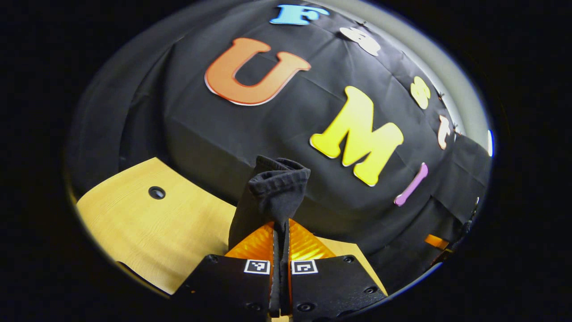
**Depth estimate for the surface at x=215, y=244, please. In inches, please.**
9.7

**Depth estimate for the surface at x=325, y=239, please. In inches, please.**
21.5

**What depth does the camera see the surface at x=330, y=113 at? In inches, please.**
15.1

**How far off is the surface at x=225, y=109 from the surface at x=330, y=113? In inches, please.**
12.1

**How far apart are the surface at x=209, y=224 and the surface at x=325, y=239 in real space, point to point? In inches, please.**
19.5

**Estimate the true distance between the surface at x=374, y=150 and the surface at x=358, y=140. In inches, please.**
3.6

